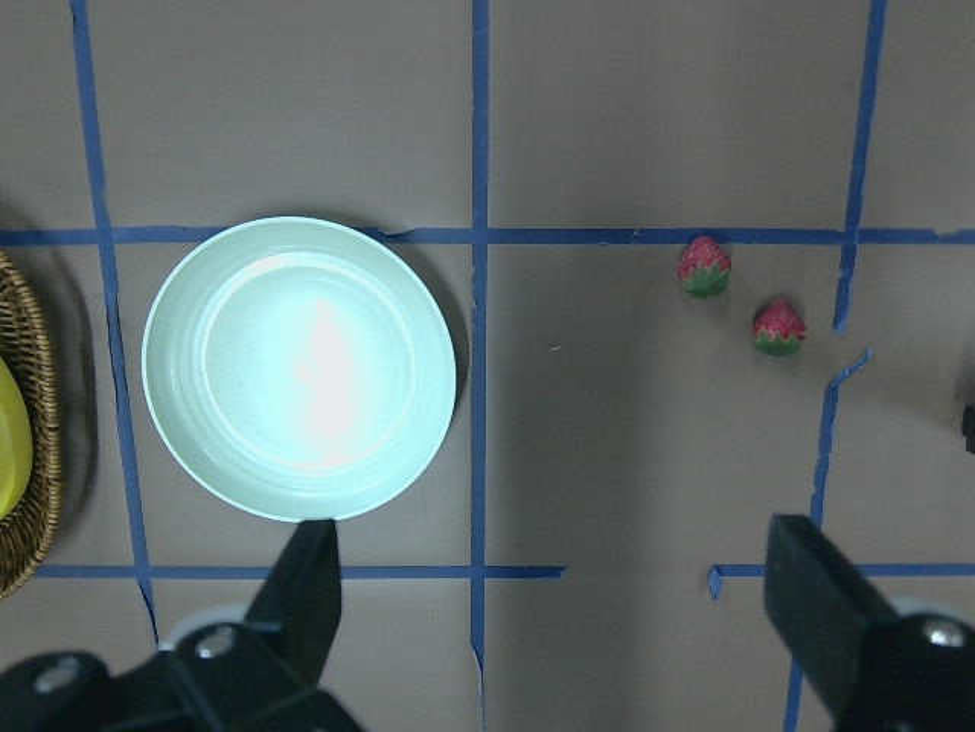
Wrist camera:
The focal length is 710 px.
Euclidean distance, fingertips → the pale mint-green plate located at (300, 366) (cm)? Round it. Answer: 33
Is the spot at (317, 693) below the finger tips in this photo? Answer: yes
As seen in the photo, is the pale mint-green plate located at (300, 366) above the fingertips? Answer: yes
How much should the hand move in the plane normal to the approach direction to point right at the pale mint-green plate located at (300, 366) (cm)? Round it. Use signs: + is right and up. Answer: (-15, -3)
